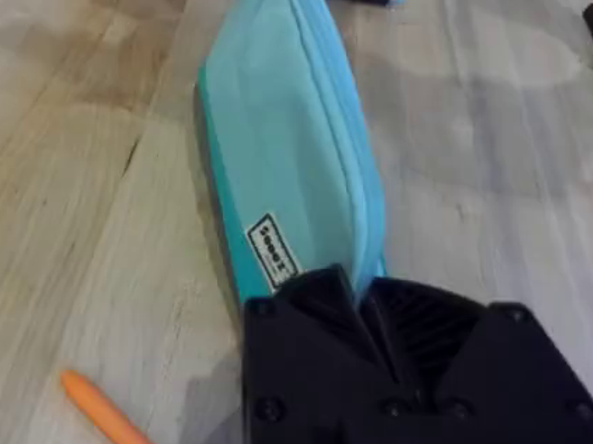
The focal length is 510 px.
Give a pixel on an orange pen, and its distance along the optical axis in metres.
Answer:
(121, 429), 0.204 metres

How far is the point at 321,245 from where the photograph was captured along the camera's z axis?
0.679 feet

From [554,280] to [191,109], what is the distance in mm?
252

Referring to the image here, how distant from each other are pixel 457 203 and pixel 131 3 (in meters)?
0.276

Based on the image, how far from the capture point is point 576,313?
0.326 metres

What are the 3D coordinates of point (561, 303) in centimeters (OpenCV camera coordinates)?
(15.8, 4.9, 32.7)

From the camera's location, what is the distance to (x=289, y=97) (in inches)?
8.88

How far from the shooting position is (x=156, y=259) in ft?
0.857

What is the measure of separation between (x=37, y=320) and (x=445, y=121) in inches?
12.29

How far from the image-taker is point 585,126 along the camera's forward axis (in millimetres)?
447

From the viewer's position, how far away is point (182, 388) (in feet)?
0.750

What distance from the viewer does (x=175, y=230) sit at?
275mm

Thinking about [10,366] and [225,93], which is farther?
[225,93]

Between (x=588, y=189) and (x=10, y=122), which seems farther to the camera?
(x=588, y=189)

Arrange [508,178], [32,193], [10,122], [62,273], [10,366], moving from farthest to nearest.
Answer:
[508,178], [10,122], [32,193], [62,273], [10,366]

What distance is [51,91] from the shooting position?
306mm

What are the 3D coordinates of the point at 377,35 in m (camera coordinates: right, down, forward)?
(0.066, -0.155, 0.441)
